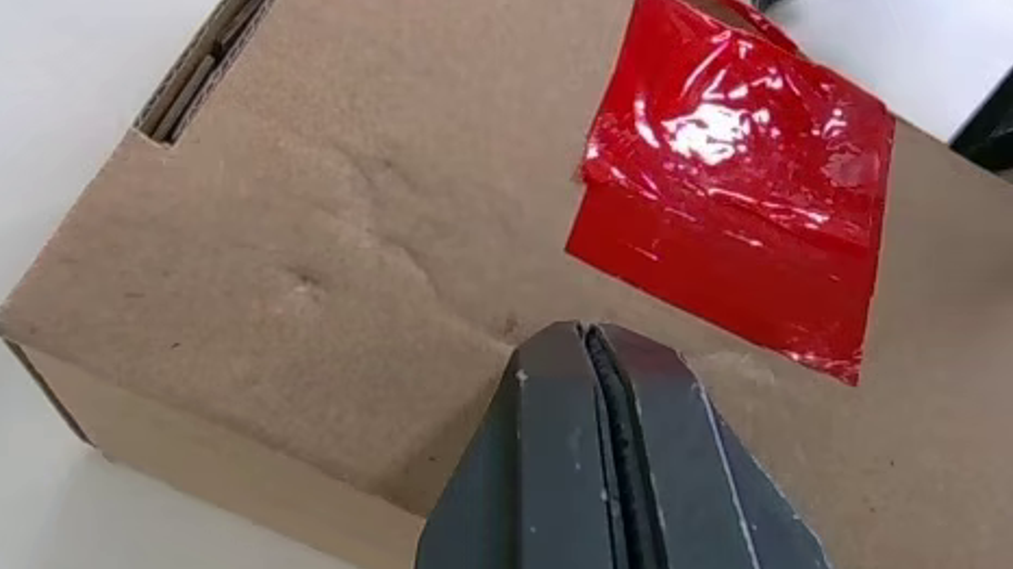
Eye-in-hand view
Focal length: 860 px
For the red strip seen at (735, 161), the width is 0.046 meters.
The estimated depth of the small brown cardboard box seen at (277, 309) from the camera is 0.094 meters.
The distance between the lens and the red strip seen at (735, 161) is 0.120 meters.
